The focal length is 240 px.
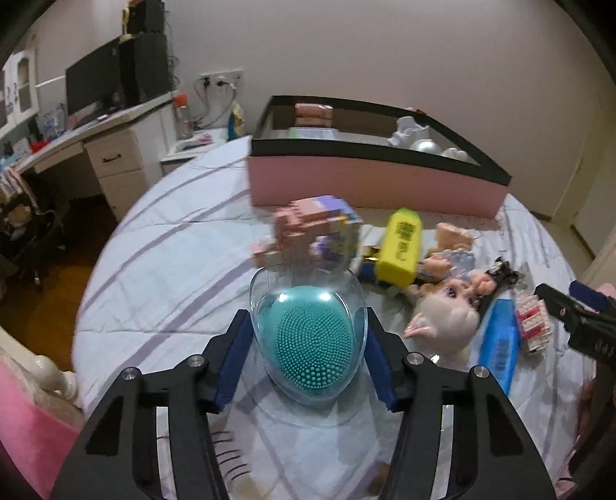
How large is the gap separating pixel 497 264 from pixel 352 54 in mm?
1286

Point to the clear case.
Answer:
[308,339]

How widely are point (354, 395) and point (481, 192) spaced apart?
0.745 feet

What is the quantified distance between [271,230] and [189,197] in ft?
0.305

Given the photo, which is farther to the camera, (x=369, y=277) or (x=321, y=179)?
(x=321, y=179)

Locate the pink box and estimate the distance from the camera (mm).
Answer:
(369, 185), 186 mm

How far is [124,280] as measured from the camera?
13.1 centimetres

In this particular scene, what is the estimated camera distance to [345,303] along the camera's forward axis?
0.106 meters

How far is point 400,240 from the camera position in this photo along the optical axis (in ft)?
0.429

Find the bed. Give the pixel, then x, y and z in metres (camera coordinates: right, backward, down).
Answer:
(166, 269), at (-0.091, -0.140, 0.011)

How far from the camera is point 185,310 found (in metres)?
0.122

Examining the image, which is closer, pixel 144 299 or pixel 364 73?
pixel 144 299

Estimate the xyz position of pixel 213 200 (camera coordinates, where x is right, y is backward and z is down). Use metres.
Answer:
(-0.079, -0.197, -0.047)

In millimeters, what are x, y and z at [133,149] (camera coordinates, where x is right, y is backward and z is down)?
(-674, -700, -413)

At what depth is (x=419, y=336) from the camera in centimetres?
10.1

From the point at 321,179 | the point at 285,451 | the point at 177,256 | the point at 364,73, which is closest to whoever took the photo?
the point at 285,451

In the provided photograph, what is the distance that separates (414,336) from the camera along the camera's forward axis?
0.101 metres

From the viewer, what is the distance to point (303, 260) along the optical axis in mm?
120

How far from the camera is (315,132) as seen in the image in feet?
0.781

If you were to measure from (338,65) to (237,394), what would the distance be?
4.485ft
